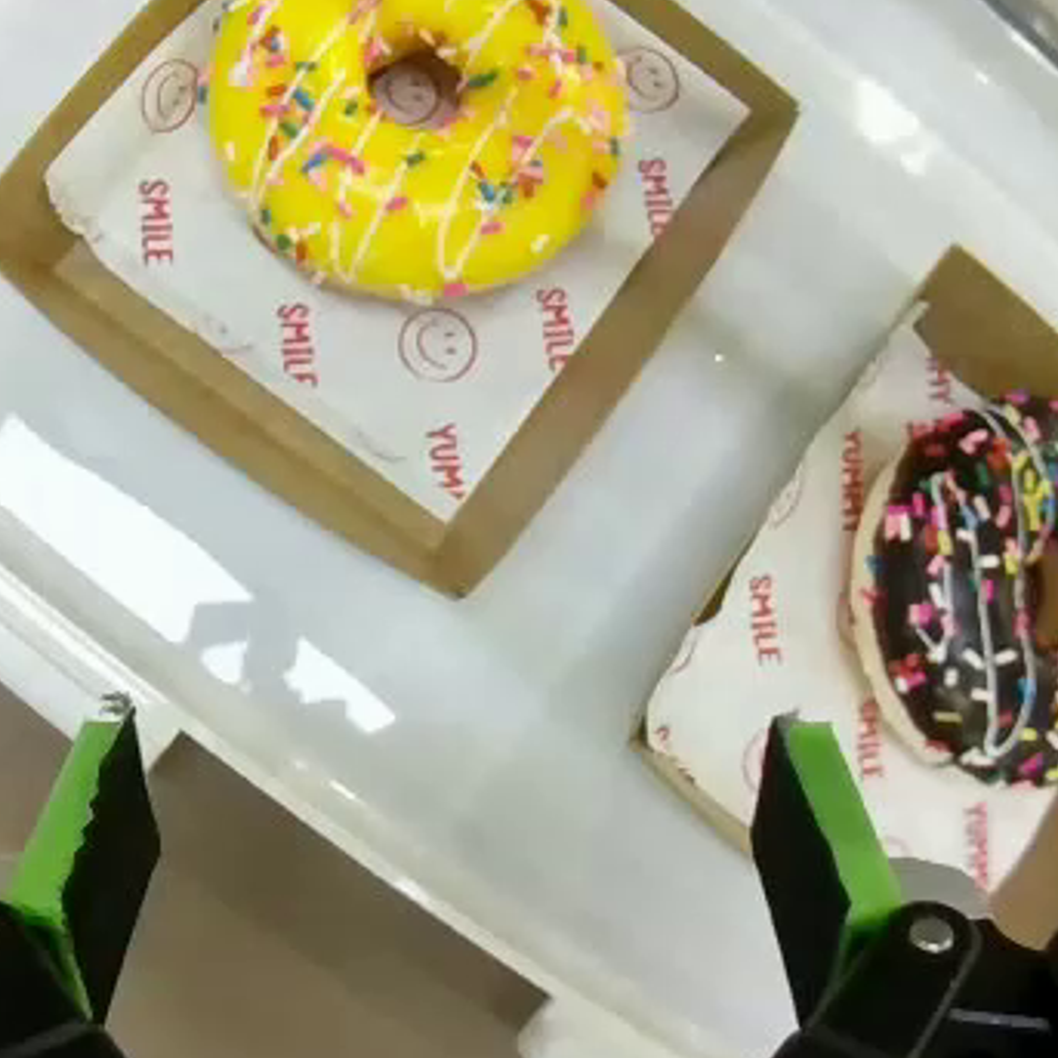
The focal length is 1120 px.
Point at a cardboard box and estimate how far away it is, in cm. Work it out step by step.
Position in the image: (13, 229)
Edges: (147, 8), (639, 369)
Apparent span = sqrt((639 - 147)**2 + (369 - 8)**2) = 610 px
True span ~ 13.6 cm
Depth = focal length * true span / apparent span = 1120 * 13.6 / 610 = 25.0 cm
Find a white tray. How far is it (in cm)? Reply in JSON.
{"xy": [81, 547], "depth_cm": 23.8}
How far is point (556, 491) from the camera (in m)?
0.251
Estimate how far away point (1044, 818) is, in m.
0.242
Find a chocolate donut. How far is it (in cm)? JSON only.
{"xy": [1016, 485], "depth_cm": 22.6}
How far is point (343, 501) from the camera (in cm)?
24.2
